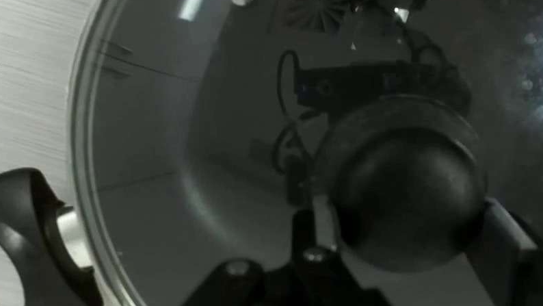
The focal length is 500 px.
Input: Does this frame include the lid? (Y/N)
Output: Y.
Input: Give a pixel on the black knob, and its distance along the optical axis in metres.
Output: (x=411, y=187), 0.149 m
